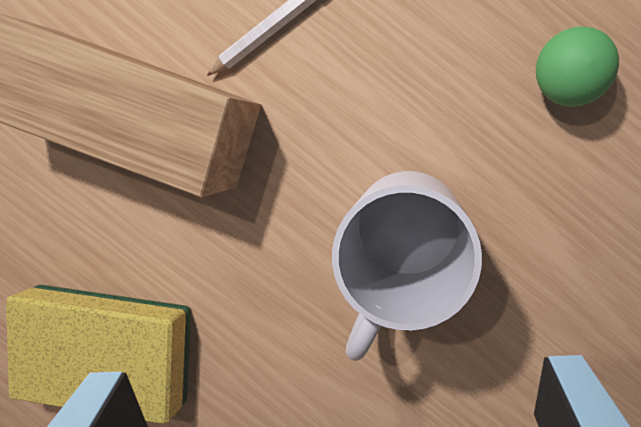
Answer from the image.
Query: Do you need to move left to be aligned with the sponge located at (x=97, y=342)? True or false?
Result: True
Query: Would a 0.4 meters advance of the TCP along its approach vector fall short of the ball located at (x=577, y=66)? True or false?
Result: False
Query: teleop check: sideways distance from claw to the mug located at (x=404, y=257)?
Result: Estimate: 0.030 meters right.
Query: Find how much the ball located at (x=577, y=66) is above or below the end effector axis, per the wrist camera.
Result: You need 0.040 meters up.
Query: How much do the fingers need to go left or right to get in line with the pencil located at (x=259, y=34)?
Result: For the pencil located at (x=259, y=34): 0.055 meters left.
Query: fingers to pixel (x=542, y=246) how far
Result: It measures 0.211 meters.
